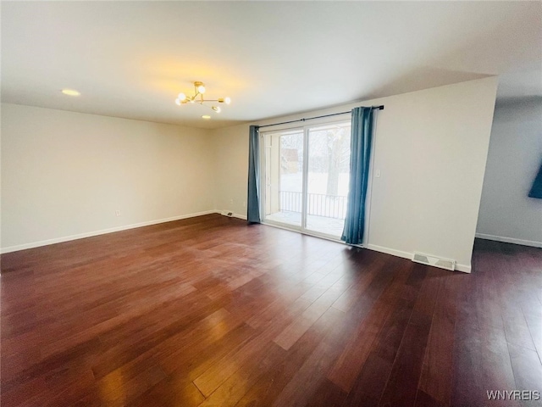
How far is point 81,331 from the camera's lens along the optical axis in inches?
70.6

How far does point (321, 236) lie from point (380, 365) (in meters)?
2.75

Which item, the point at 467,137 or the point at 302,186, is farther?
the point at 302,186

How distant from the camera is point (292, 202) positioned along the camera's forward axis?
20.6ft

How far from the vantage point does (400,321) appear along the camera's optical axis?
1894 millimetres

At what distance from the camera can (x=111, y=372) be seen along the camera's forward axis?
4.65 feet

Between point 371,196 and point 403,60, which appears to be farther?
point 371,196

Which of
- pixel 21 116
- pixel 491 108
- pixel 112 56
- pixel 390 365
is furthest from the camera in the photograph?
pixel 21 116

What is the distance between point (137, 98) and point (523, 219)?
6834 mm

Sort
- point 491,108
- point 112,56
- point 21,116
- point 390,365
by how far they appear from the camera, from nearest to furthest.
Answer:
point 390,365
point 112,56
point 491,108
point 21,116

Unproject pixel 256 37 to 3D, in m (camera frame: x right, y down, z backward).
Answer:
(-0.12, -1.32, -1.68)

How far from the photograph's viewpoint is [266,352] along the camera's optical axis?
5.17 ft

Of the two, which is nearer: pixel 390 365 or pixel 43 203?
pixel 390 365

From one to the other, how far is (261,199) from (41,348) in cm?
410

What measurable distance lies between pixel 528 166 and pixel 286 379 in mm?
5331

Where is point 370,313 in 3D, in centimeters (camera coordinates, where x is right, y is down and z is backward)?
(95, 104, -200)

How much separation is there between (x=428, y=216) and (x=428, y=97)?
1.61m

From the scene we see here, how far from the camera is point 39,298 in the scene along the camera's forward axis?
7.32 ft

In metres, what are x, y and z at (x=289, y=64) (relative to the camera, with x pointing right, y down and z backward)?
(0.18, -1.40, -2.11)

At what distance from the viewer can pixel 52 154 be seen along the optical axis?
3715 millimetres

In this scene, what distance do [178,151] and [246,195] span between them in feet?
6.82

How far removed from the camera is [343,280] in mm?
2582

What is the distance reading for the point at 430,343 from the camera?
5.43ft
